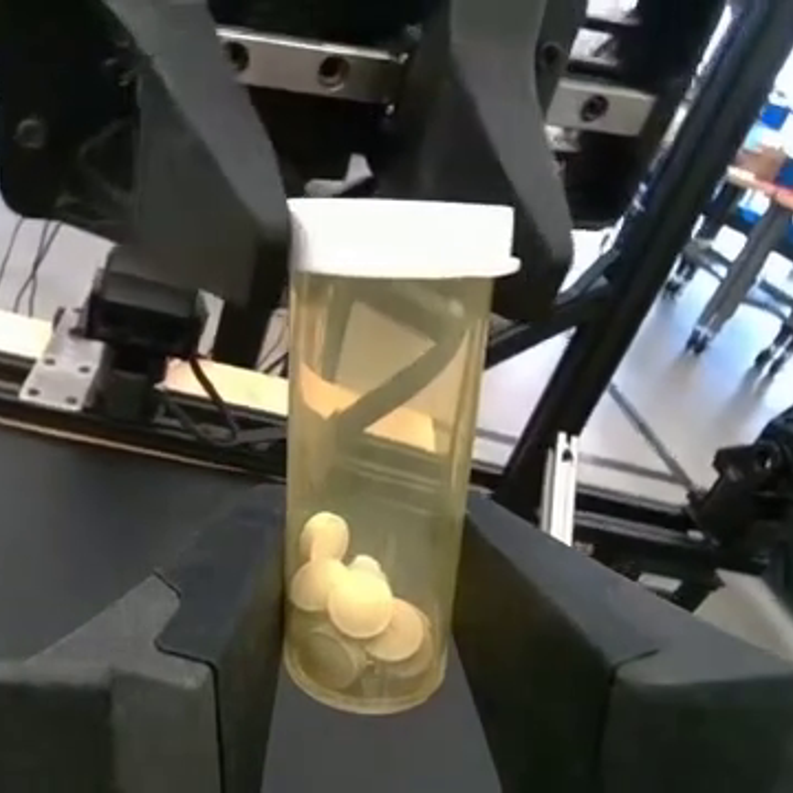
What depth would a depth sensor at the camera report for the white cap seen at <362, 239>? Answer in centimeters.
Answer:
8.0
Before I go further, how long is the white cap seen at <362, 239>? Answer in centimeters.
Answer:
2.5
